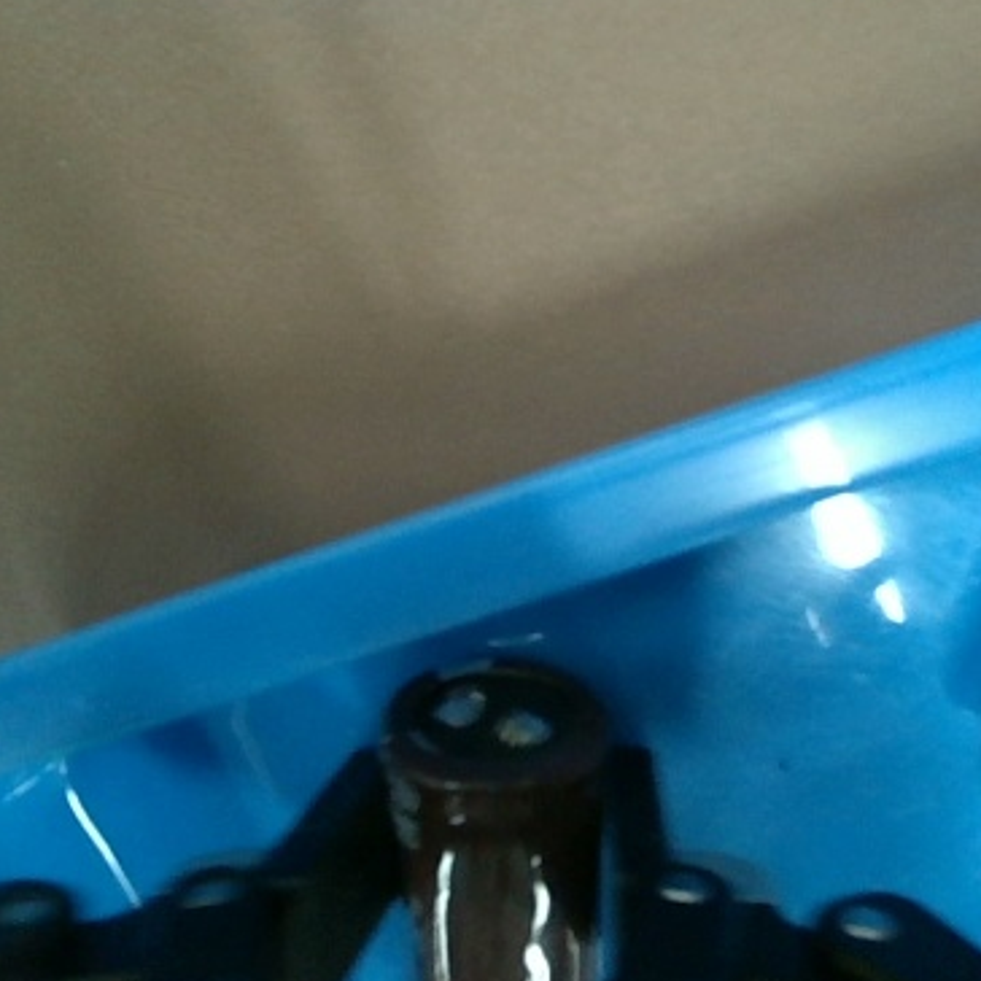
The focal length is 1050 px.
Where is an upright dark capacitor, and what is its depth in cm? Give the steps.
Pixel: (494, 871)
Opposite edges: (408, 874), (599, 874)
Size in pixels = 599 − 408 = 191 px
Physical size ≈ 2.4 cm
Depth = focal length × physical size ÷ size in pixels = 1050 × 2.4 ÷ 191 = 13.2 cm
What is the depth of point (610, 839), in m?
0.14
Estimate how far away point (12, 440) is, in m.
0.14
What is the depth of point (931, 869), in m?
0.16
